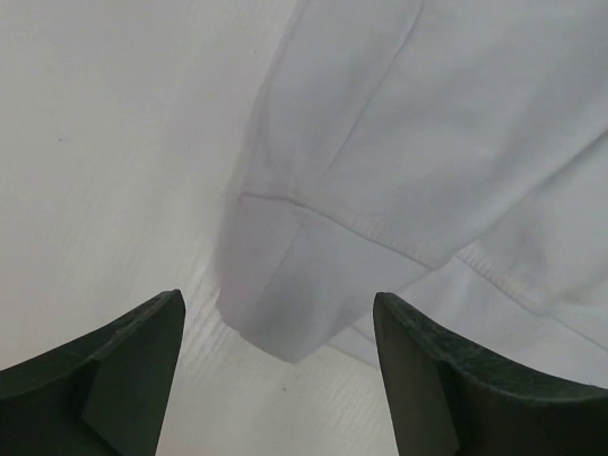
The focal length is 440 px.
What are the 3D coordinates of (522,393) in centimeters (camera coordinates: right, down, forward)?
(3.4, 2.5, 6.7)

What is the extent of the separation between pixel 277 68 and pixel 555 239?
0.178 meters

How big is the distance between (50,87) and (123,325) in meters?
0.175

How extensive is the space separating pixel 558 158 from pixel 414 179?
0.082 m

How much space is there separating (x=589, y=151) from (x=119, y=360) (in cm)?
25.4

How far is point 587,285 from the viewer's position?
0.251m

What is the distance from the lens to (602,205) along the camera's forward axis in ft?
0.807

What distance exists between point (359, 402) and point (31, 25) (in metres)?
0.267

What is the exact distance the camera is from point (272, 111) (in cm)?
23.3

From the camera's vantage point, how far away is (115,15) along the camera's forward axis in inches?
8.85

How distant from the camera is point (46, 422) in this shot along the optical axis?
0.224 feet

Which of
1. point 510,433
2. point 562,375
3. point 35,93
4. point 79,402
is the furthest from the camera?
point 562,375

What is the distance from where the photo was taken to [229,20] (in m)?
0.228

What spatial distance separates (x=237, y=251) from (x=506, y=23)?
183 mm

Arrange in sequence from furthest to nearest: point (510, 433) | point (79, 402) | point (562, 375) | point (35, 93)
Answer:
point (562, 375), point (35, 93), point (79, 402), point (510, 433)

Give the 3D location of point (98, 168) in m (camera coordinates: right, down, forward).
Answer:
(-0.109, -0.032, 0.233)

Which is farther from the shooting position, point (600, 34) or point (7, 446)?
point (600, 34)

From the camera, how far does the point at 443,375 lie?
85 mm

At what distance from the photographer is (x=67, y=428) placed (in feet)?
0.245

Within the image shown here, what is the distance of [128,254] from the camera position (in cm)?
23.8

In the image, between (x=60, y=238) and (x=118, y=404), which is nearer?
(x=118, y=404)

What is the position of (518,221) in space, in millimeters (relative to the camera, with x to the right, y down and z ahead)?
(117, -4, 244)

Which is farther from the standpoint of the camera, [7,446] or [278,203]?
[278,203]
